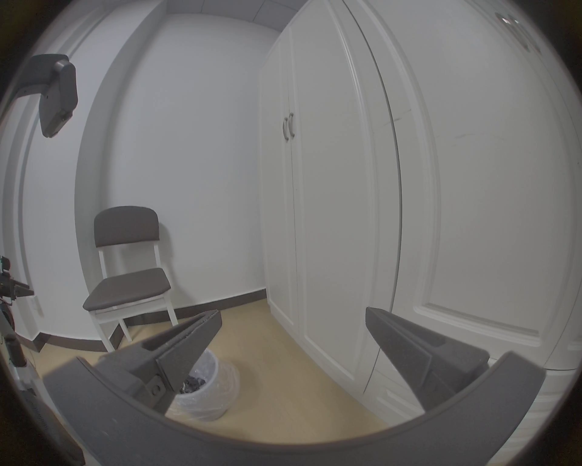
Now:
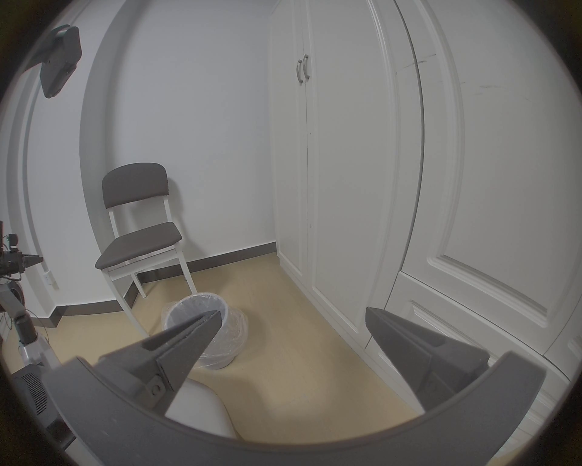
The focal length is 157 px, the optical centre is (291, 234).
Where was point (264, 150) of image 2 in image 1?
[253, 199]
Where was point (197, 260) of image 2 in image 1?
[185, 307]
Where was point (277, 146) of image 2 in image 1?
[265, 197]
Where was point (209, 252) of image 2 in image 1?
[198, 300]
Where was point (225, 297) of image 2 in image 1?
[215, 349]
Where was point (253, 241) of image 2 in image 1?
[243, 288]
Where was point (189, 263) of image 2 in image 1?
[177, 310]
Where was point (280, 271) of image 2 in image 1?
[271, 319]
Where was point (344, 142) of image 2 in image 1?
[327, 199]
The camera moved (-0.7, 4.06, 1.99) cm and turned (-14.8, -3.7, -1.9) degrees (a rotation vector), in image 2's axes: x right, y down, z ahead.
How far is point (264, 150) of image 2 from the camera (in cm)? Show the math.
Match in image 1: (253, 199)
Lens distortion: too large to triangulate
Depth: about 101.8 cm
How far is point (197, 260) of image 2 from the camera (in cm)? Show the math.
Match in image 1: (185, 307)
Lens distortion: too large to triangulate
Depth: about 104.7 cm
